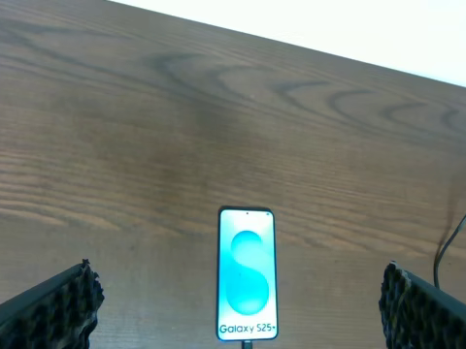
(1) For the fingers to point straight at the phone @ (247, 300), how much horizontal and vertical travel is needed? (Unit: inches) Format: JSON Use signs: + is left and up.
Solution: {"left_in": -0.1, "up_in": -9.3}
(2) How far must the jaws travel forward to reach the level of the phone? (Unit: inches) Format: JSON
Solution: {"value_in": 8.2}
